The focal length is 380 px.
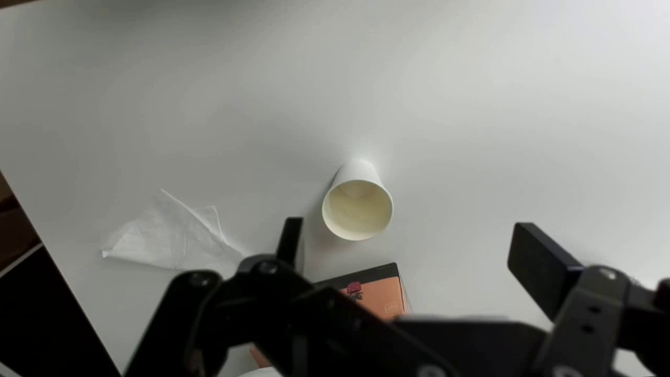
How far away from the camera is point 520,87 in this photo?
1.674ft

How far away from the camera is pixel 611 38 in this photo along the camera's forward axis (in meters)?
0.481

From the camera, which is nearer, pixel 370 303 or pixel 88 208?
pixel 370 303

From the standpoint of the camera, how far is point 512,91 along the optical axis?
51.3 centimetres

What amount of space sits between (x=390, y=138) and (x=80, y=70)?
43.6cm

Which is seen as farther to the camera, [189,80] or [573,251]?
[573,251]

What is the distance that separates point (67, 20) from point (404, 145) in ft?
1.562

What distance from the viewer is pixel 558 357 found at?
73 mm

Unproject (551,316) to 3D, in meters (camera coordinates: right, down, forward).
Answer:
(0.073, 0.043, 0.131)

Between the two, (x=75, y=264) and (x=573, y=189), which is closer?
(x=573, y=189)

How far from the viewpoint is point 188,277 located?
0.348 feet

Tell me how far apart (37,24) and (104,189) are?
0.780 feet

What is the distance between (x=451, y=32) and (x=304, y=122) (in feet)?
0.738

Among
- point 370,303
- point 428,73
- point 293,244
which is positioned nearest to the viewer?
point 293,244

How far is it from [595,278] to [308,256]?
0.545 meters

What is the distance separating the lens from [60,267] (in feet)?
2.198

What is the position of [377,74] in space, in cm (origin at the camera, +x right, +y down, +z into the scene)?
(5.4, -15.4, 51.0)

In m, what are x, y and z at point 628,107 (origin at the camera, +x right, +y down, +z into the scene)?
(0.391, -0.112, 0.516)

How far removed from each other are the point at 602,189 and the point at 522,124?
0.166 metres

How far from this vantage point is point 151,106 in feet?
1.779

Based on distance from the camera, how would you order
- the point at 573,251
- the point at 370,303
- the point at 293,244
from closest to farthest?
the point at 293,244 → the point at 370,303 → the point at 573,251

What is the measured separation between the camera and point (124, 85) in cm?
53.1

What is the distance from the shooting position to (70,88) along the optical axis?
0.536 meters
